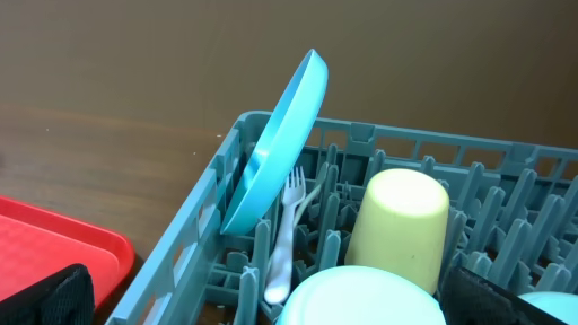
How far is the surface at <165, 1> from me, looking through this camera, in millimetres? Just the number.
Answer: 548
How far is the surface at <399, 163> from me, looking through this camera, in millimetres? Just the number.
Answer: 466
How far is the surface at <464, 27> from me, looking through this camera, in millimetres? Just the number.
Answer: 520
